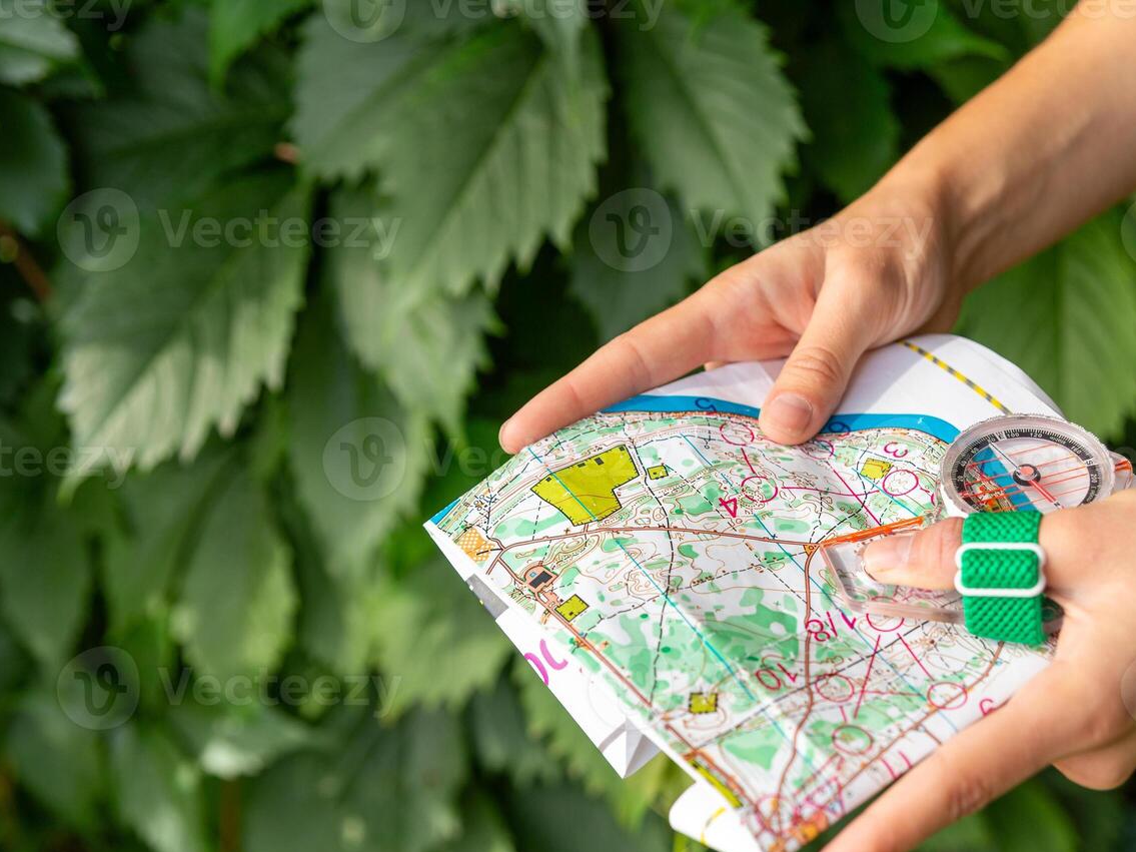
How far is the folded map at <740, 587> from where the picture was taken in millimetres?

371 mm.

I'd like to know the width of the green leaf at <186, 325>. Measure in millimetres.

80 mm.

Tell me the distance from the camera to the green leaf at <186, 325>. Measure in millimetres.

513 mm.

